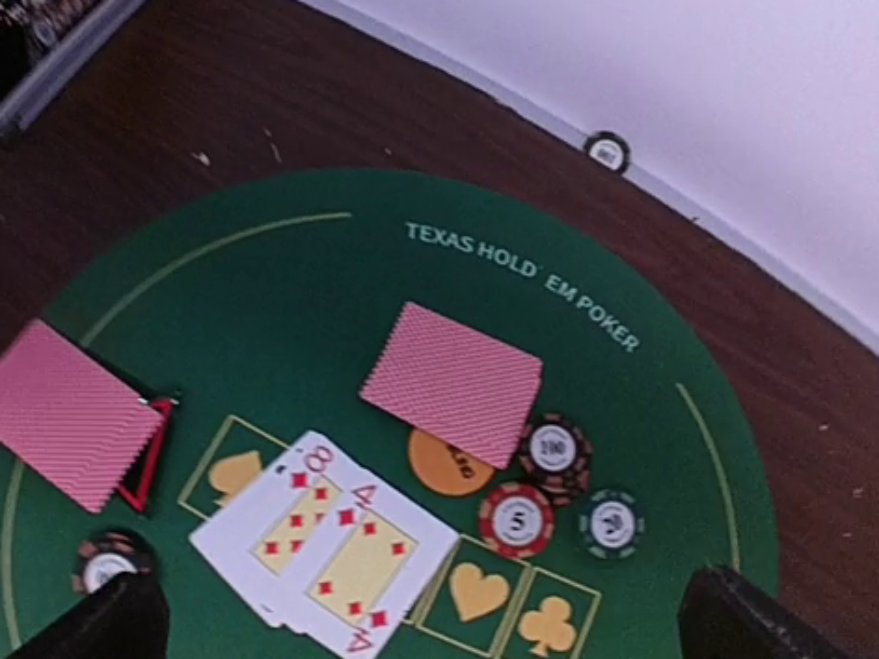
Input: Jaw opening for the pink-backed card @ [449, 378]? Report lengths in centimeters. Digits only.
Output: 9
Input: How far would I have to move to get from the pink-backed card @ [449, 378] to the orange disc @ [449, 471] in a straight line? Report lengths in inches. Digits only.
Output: 2
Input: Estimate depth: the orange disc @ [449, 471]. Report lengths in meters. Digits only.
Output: 0.33
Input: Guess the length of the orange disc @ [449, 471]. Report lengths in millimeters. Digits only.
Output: 44
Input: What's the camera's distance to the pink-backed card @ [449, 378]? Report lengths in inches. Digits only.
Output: 14
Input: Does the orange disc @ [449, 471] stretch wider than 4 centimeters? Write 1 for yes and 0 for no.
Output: 0
